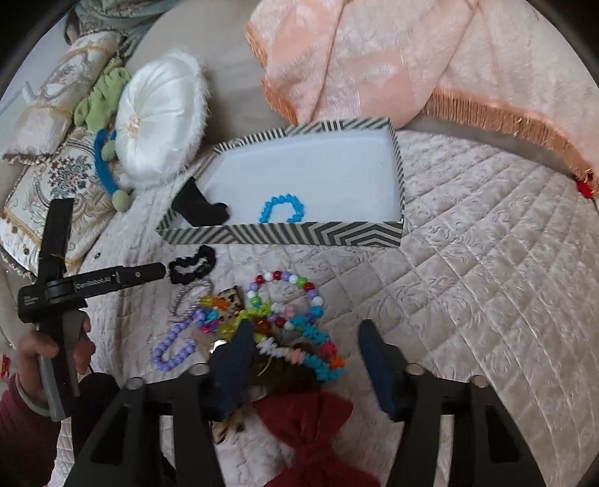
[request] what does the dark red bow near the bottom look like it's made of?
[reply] fabric
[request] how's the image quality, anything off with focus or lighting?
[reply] It's a bit soft and grainy, with dark corners, but the scene is lit well enough to make things out.
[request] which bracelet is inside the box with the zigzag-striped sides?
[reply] the bright blue one
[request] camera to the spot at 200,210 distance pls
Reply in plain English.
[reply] The depth is 0.28 meters.
